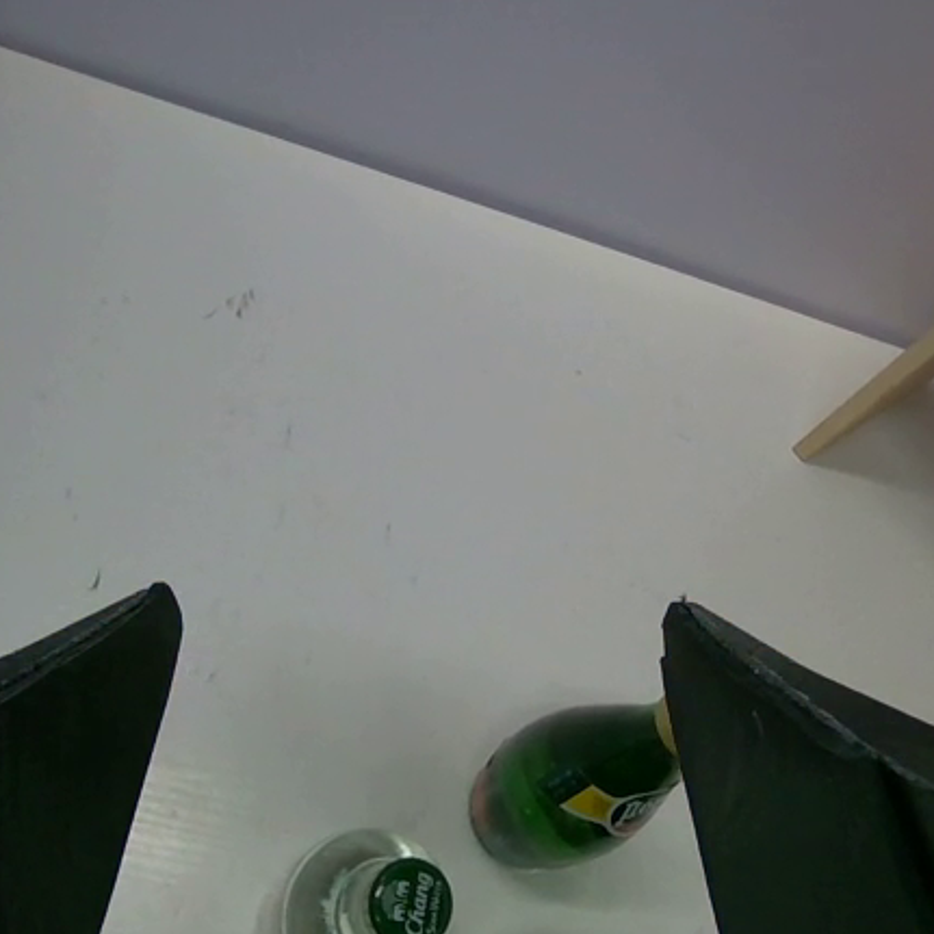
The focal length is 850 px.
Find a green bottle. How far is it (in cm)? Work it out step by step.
Position in the image: (573, 785)
Edge pixels: (557, 714), (589, 857)
Size in the image = √((589 - 557)² + (857 - 714)²) = 147 px
Actual size ≈ 6.4 cm
Depth = focal length · actual size / size in the image = 850 · 6.4 / 147 = 37.0 cm
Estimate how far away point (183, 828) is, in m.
0.401
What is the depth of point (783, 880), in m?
0.096
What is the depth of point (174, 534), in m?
0.471
